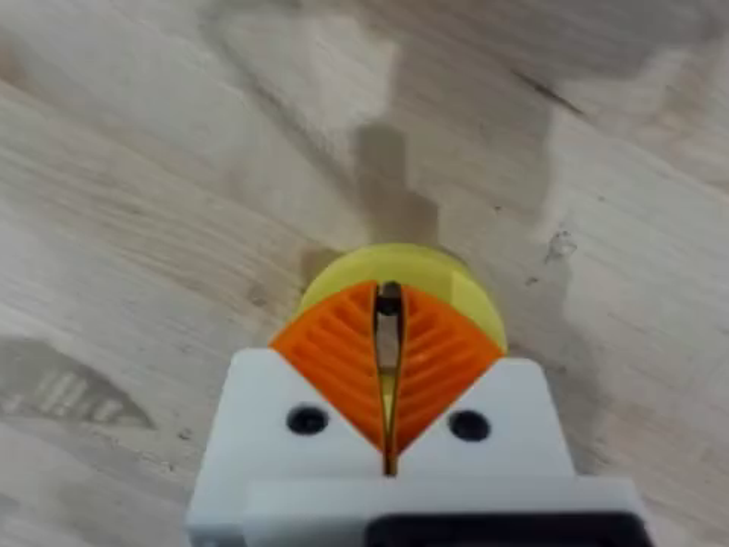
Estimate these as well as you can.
[request] What is the Euclidean distance between the spot at pixel 397,183 and the spot at pixel 304,60, in millimeters?
[reply] Roughly 56 mm in a straight line.
[request] Give the depth of the spot at pixel 453,297 relative to the camera. (Unit: millimeters)
[reply] 202 mm, roughly.
[request] Kindly provide the distance between the spot at pixel 703,380 and the spot at pixel 638,482. (Unit: millimeters)
[reply] About 61 mm apart.
